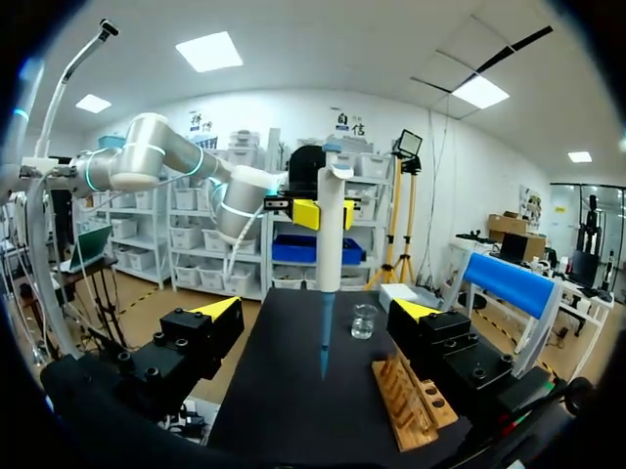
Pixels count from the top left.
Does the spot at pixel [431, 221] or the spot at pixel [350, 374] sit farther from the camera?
the spot at pixel [431, 221]
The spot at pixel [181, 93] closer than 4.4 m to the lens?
yes
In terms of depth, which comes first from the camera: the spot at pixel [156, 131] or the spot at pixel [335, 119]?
the spot at pixel [156, 131]
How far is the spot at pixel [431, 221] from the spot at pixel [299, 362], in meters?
roughly 2.69 m
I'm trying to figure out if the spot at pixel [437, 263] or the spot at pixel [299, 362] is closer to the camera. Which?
the spot at pixel [299, 362]
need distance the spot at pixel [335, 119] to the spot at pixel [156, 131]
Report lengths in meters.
roughly 2.36 m
